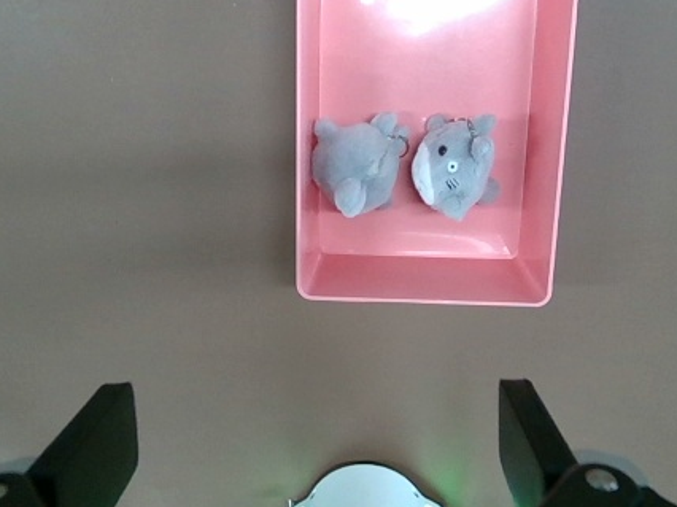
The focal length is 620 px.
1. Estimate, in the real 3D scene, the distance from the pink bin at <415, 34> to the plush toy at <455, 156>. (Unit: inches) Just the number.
5
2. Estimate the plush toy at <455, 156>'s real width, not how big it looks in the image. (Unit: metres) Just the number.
0.08
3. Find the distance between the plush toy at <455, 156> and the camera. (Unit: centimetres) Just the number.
58
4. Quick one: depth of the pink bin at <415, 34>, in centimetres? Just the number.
63
